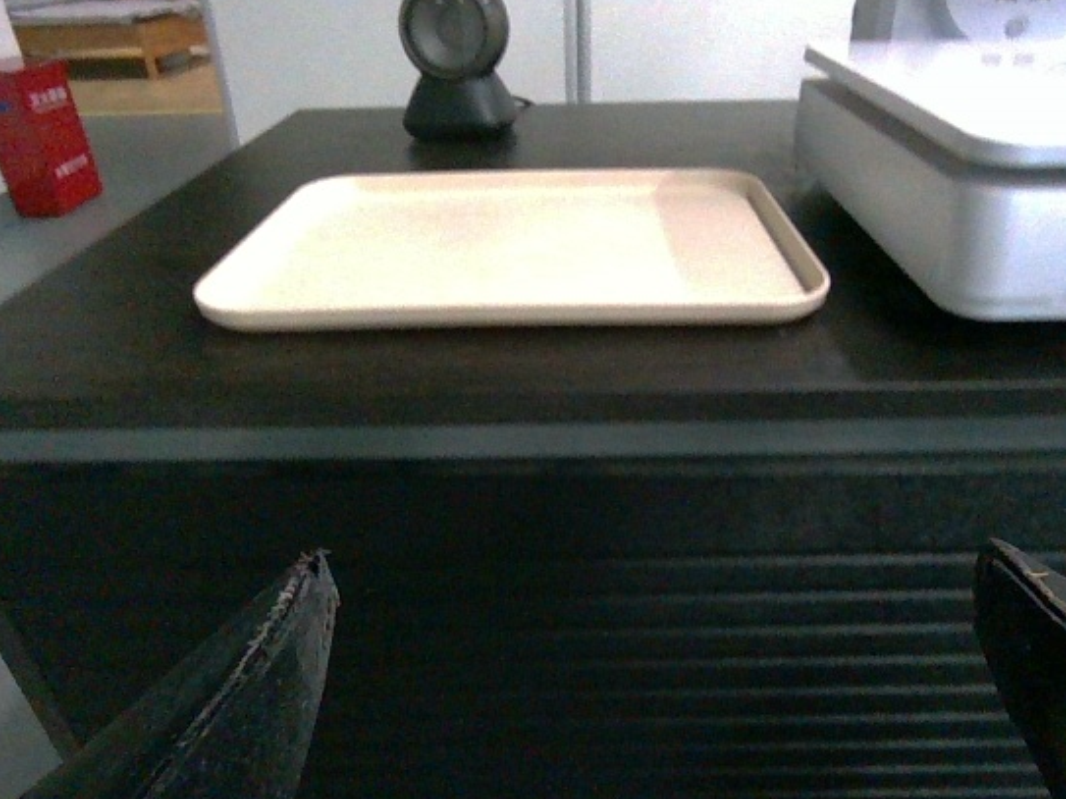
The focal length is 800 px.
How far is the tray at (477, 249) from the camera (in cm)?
42.9
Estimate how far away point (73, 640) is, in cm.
38.3
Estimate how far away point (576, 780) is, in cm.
41.8
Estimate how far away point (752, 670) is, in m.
0.383
